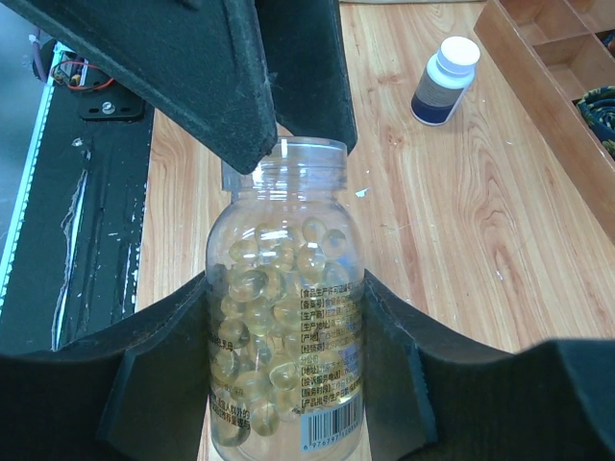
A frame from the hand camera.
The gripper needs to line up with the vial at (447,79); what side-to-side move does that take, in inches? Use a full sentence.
The left-right offset of the vial at (447,79) with respect to the end effector is 5.9 in right.
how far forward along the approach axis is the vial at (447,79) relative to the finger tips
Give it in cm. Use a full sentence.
For the fingertips to be even with the vial at (447,79), the arm must advance 27.8 cm.
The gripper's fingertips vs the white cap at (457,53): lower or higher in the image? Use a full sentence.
The gripper's fingertips are lower in the image.
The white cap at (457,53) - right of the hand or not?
yes
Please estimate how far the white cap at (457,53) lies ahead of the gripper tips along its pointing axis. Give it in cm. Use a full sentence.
Only counting the approach direction, the white cap at (457,53) is forward of the fingertip plane by 28.4 cm.
